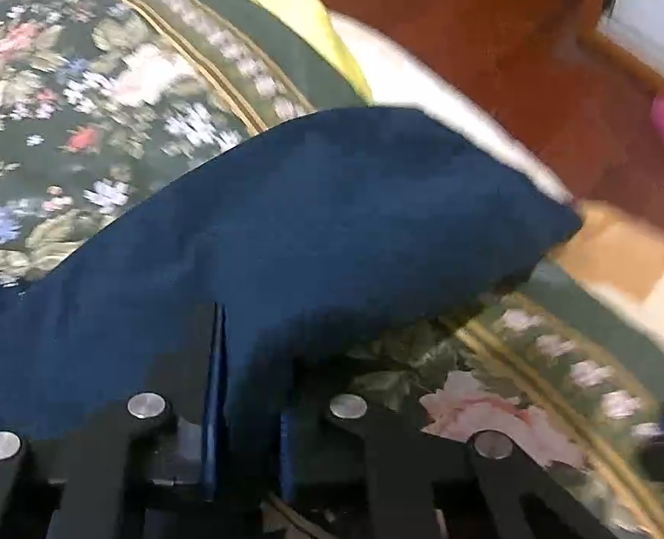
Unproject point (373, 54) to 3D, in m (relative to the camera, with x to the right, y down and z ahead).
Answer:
(0.039, -0.175, 0.360)

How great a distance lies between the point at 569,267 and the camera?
0.202 m

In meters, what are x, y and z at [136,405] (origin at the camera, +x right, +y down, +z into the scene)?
(-0.033, 0.025, 0.074)

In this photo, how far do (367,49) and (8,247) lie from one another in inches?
12.19

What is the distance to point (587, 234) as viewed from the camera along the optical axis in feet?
0.724

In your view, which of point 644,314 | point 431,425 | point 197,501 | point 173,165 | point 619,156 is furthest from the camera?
point 619,156

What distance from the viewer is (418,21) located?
1.102 meters

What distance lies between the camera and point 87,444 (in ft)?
0.210

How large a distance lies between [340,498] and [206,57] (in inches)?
10.22

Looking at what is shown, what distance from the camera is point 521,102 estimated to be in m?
0.956

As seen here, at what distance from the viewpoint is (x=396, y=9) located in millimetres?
1132

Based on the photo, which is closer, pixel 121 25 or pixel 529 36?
pixel 121 25

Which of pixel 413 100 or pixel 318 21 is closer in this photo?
pixel 318 21

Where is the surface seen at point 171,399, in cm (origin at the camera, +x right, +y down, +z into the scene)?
(-2.8, 2.4, 7.9)

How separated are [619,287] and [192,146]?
226mm

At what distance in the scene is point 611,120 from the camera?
0.908 m

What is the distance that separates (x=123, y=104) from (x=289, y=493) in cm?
25.4

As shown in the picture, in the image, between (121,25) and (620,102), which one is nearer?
(121,25)

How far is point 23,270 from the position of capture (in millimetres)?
194

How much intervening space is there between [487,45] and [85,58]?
1041 millimetres

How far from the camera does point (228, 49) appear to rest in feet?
0.844

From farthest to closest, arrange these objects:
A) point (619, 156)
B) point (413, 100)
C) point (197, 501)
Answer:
point (619, 156) > point (413, 100) > point (197, 501)

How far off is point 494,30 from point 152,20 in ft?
3.463
